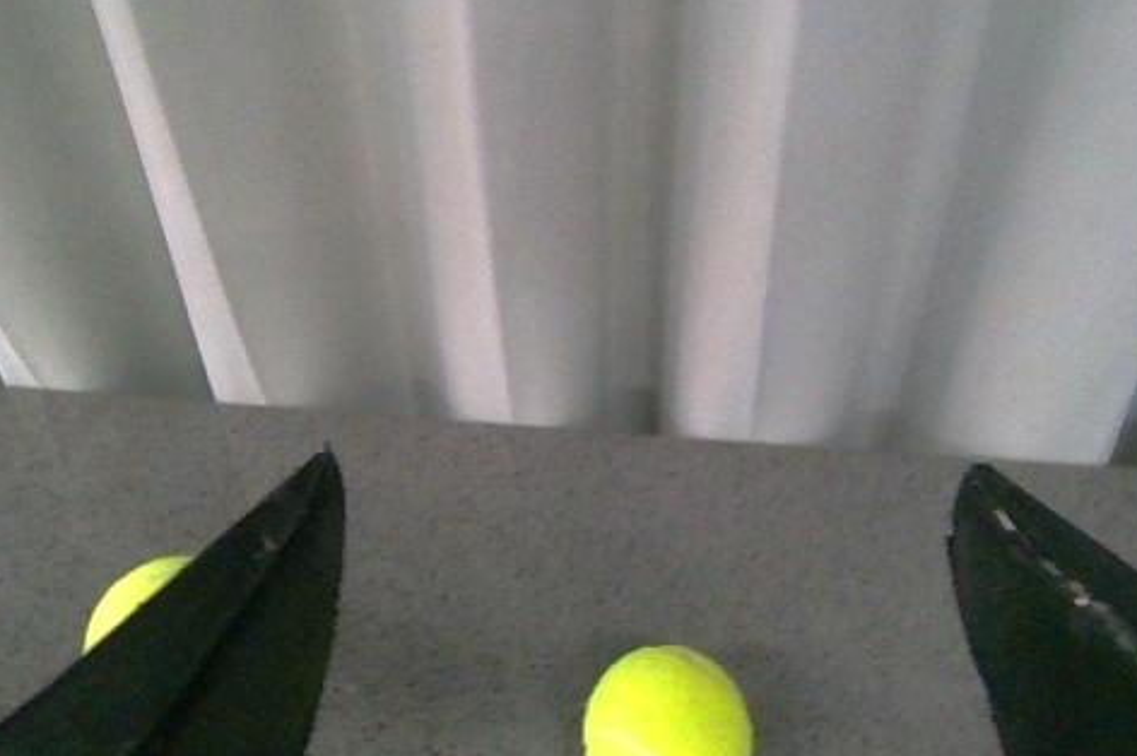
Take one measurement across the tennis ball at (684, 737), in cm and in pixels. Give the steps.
Actual span ≈ 6.8 cm
Opposite edges: (584, 737), (752, 737)
Span in pixels = 752 - 584 = 168 px
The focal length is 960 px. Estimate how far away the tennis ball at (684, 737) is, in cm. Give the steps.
Depth = focal length × actual span / span in pixels = 960 × 6.8 / 168 = 38.9 cm
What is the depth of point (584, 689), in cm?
44.4
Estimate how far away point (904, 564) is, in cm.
49.4
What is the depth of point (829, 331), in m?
0.53
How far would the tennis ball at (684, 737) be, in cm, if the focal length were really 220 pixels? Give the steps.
Depth = focal length × actual span / span in pixels = 220 × 6.8 / 168 = 8.9 cm
